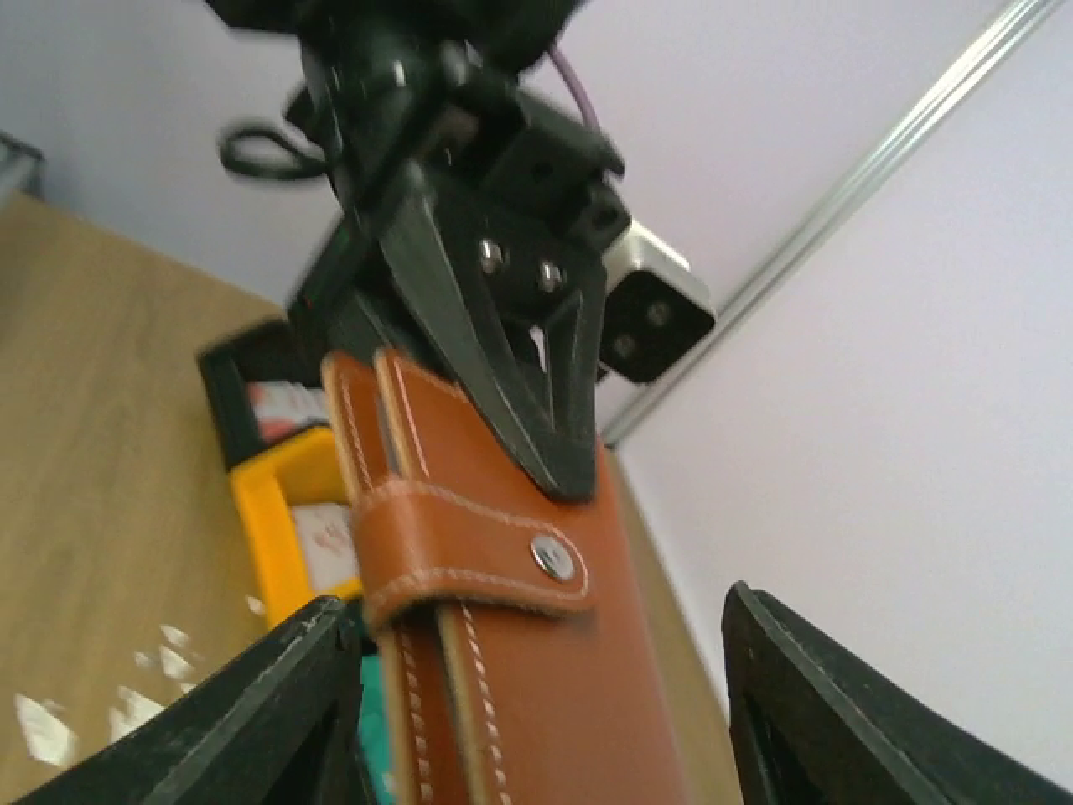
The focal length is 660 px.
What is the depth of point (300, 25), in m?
0.230
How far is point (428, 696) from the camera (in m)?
0.095
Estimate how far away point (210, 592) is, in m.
0.401
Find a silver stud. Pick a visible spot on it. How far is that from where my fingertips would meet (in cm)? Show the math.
Where the fingertips would meet: at (542, 630), depth ~ 9.6 cm
Silver stud: at (554, 557), depth ~ 12.7 cm
Forward = object depth - fingertip depth = 12.7 - 9.6 = 3.1 cm
Right of the fingertips ~ 0.2 cm
Down from the fingertips ~ -0.4 cm
Total distance = sqrt(forward**2 + right**2 + down**2) = sqrt(3.1**2 + 0.2**2 + (-0.4)**2) = 3.1 cm
